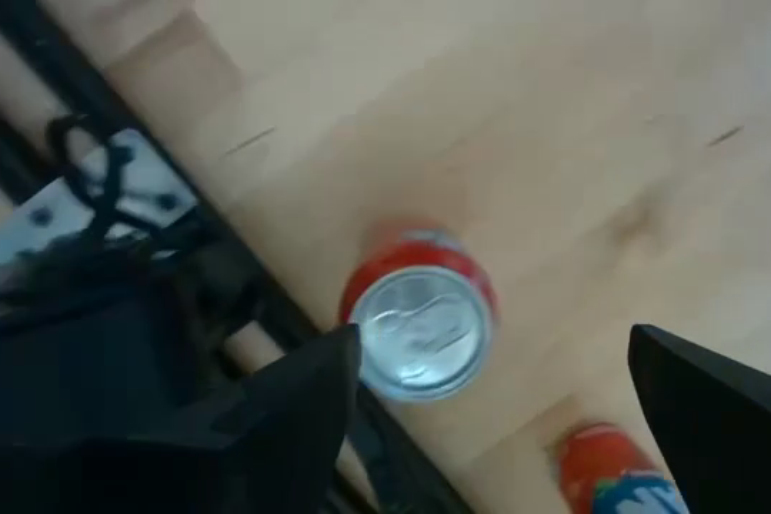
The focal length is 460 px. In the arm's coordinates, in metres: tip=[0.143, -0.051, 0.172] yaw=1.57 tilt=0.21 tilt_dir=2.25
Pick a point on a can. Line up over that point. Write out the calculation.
Can: pixel (416, 301)
Where the gripper would land: (447, 270)
Offset right in the picture ≈ -0.013 m
Offset up in the picture ≈ -0.012 m
Picture right, in the arm's axes = (cos(yaw), sin(yaw)) = (cos(1.57), sin(1.57)) = (0.001, 1.000)
Picture up, in the arm's axes = (-sin(yaw), cos(yaw)) = (-1.000, 0.001)
Move = offset right × picture right + offset up × picture up = -0.013 × (0.001, 1.000) + (-0.012) × (-1.000, 0.001) = (0.012, -0.013) m
Target = tip + move = (0.143, -0.051) + (0.012, -0.013) = (0.155, -0.064) m
Length of the move = √(0.012² + (-0.013)²) = 0.018 m
Lined up already (within 0.02 m)? 0.018 < 0.02, so yes
